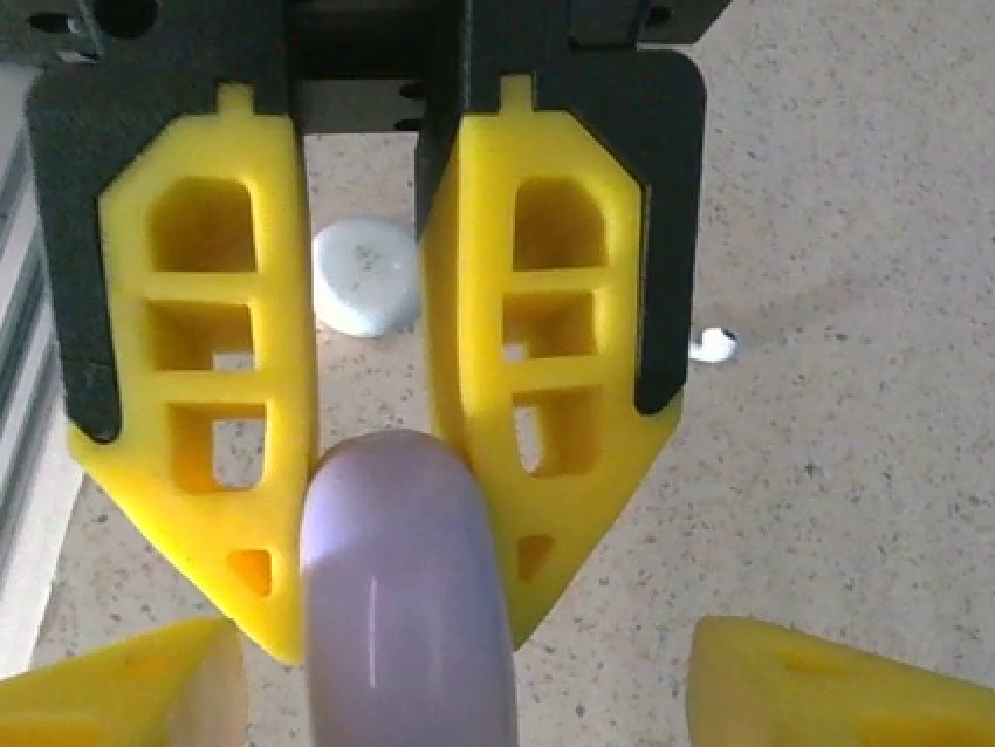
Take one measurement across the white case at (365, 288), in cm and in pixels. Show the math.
Real size ≈ 4.9 cm
Endpoints: (365, 216), (365, 338)
Size in pixels = 338 − 216 = 122 px
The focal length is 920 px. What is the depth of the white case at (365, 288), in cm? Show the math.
Depth = focal length × real size / size in pixels = 920 × 4.9 / 122 = 37.0 cm
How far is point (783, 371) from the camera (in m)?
0.389
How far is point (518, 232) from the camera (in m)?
0.105
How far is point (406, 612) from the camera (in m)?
0.085
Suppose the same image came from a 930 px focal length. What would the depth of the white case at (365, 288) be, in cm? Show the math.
Depth = focal length × real size / size in pixels = 930 × 4.9 / 122 = 37.4 cm
